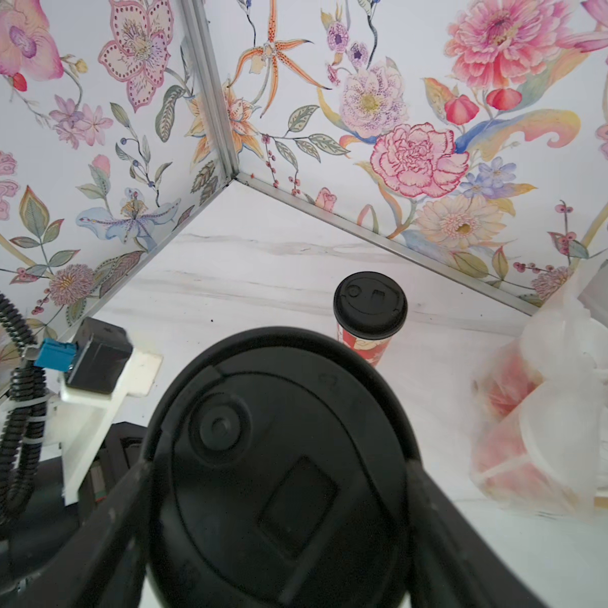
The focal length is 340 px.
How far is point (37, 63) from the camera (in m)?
0.490
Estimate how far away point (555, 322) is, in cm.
36.6
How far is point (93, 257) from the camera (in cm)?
69.7
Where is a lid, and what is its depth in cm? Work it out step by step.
Pixel: (371, 298)
Edge pixels: (333, 305), (407, 305)
Apparent size = 407 - 333 = 74 px
True size ≈ 8.5 cm
Depth = focal length × true size / apparent size = 340 × 8.5 / 74 = 39.1 cm
